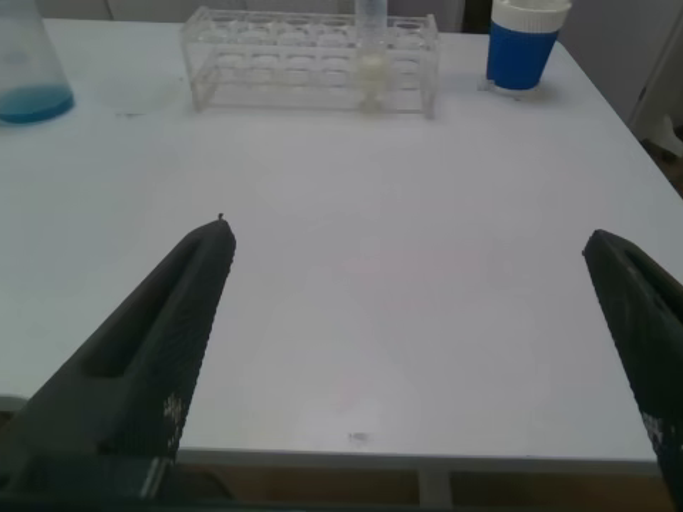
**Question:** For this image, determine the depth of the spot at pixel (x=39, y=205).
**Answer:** 36.7cm.

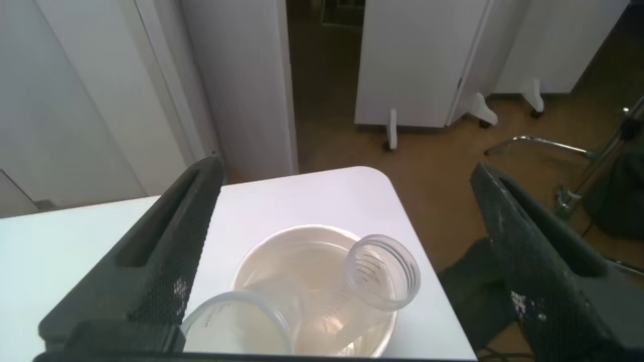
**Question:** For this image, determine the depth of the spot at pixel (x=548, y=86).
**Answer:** 157.0cm.

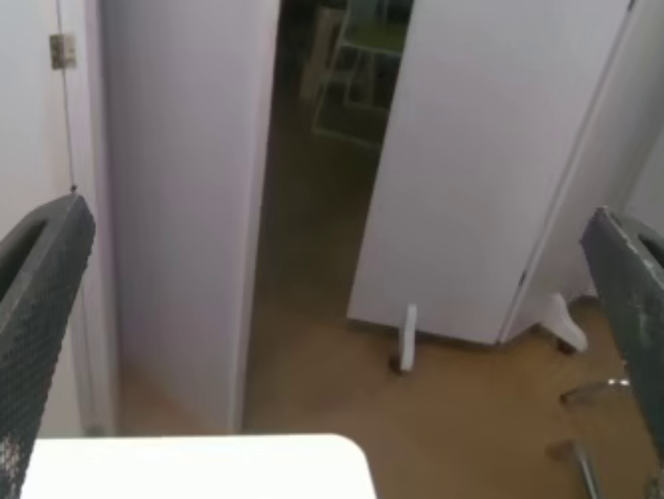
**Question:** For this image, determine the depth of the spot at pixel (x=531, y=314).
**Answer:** 173.5cm.

